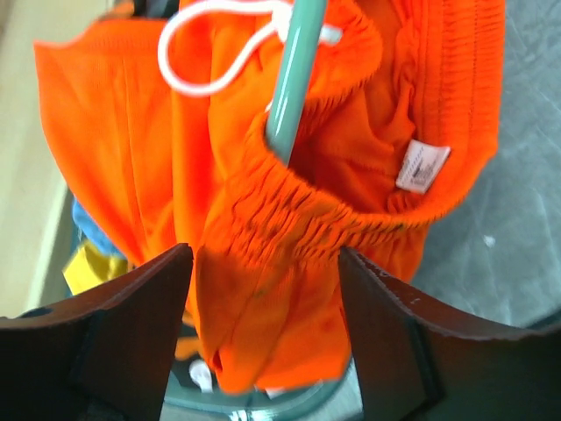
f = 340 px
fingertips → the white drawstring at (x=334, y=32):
118 millimetres
